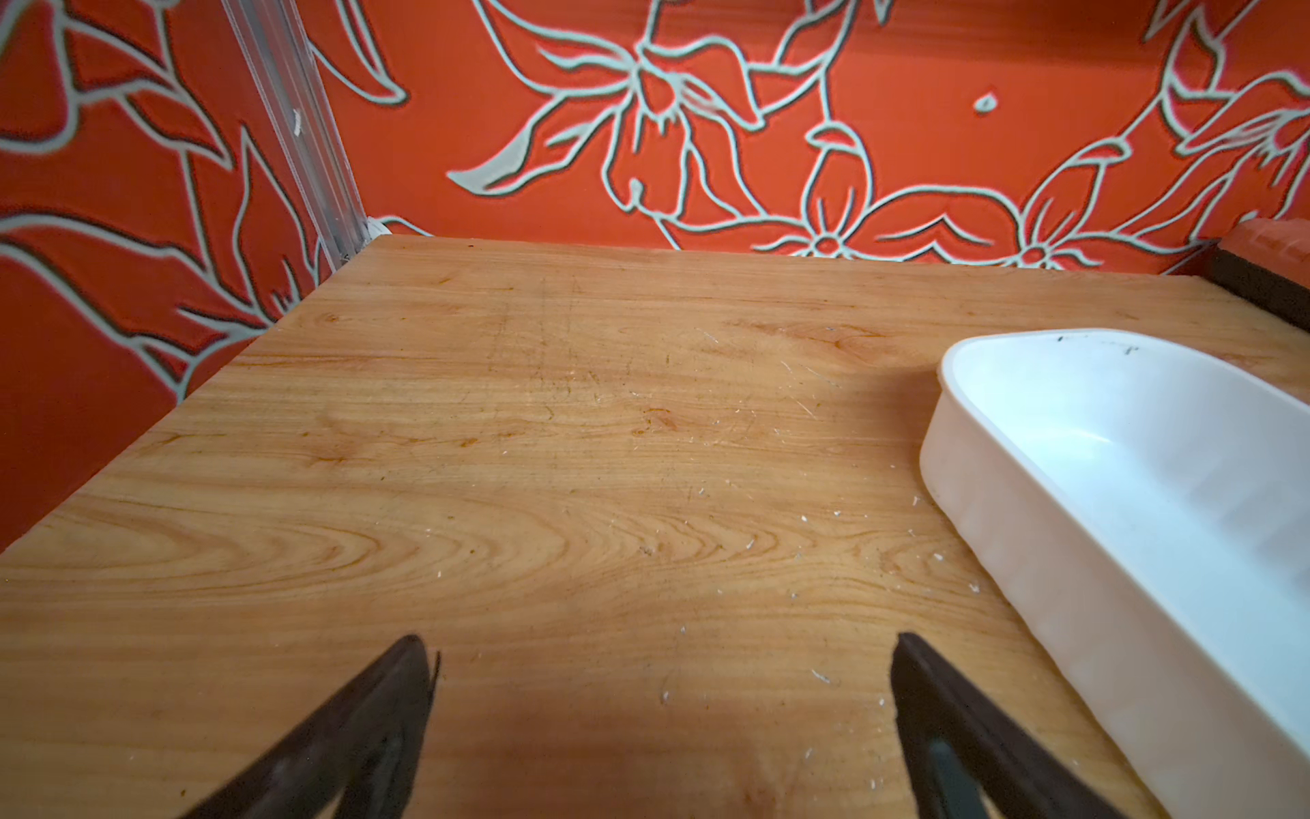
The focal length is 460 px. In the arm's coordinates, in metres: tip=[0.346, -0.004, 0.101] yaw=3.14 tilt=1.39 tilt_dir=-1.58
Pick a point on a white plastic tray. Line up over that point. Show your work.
White plastic tray: at (1116, 462)
Going straight down, the gripper lands at: (654, 791)
Gap right in the picture ≈ 0.272 m
Gap up in the picture ≈ 0.146 m
Picture right, in the arm's axes = (cos(yaw), sin(yaw)) = (cos(3.14), sin(3.14)) = (-1.000, 0.002)
Picture up, in the arm's axes = (-sin(yaw), cos(yaw)) = (-0.002, -1.000)
Move = gap right · picture right + gap up · picture up = 0.272 · (-1.000, 0.002) + 0.146 · (-0.002, -1.000) = (-0.272, -0.145) m
Goal = tip + move = (0.346, -0.004) + (-0.272, -0.145) = (0.074, -0.149) m
Distance to move = √((-0.272)² + (-0.145)²) = 0.308 m
Lined up before moving (within 0.02 m)? 0.308 ≥ 0.02, so no
